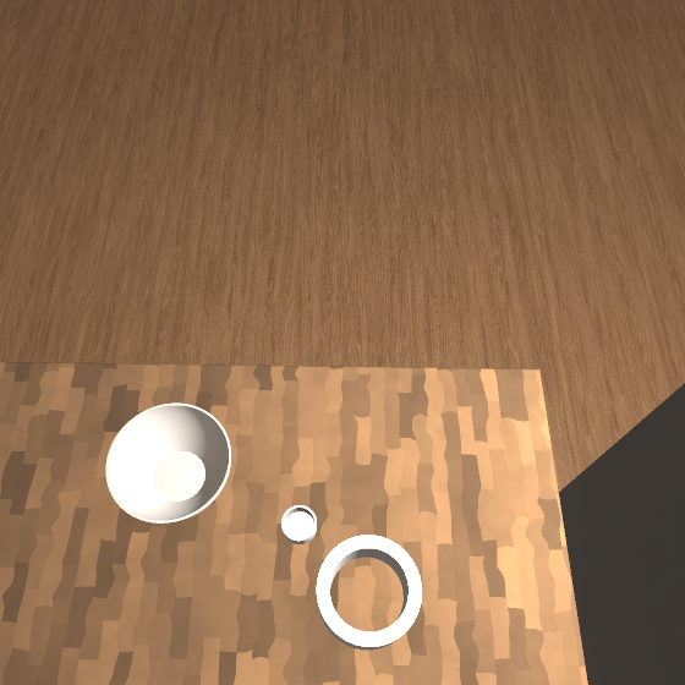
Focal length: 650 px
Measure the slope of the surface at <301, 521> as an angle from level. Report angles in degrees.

0 degrees

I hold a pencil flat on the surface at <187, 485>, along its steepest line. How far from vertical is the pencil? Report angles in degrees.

90 degrees

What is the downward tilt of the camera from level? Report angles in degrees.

62 degrees

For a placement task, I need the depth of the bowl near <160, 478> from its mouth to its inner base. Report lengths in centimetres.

5.5 centimeters

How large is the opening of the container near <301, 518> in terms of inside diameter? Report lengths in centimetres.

3.2 centimeters

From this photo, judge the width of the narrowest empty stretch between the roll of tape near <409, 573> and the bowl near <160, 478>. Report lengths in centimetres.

12.5 centimeters

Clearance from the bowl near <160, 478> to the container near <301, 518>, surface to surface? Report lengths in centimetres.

7.1 centimeters

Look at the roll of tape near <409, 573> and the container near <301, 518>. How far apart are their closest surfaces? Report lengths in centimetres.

2.9 centimeters

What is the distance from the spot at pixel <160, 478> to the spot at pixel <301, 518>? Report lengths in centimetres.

16.2 centimeters

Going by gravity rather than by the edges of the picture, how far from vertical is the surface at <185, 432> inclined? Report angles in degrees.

38 degrees

